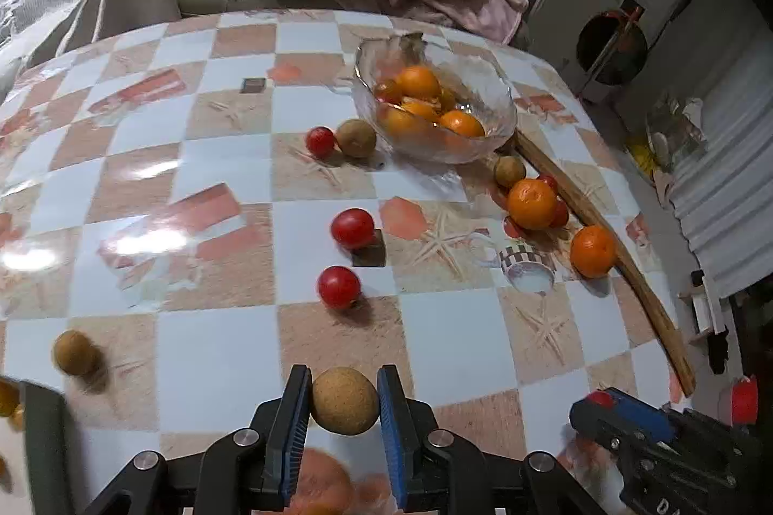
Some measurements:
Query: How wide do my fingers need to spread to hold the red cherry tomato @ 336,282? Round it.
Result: Something like 2 cm.
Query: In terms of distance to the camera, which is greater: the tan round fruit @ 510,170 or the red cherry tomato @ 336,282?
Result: The tan round fruit is the farther one.
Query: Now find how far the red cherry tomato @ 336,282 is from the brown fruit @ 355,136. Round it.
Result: Best guess: 10 cm.
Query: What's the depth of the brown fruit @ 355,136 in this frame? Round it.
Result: The brown fruit @ 355,136 sits about 20 cm away.
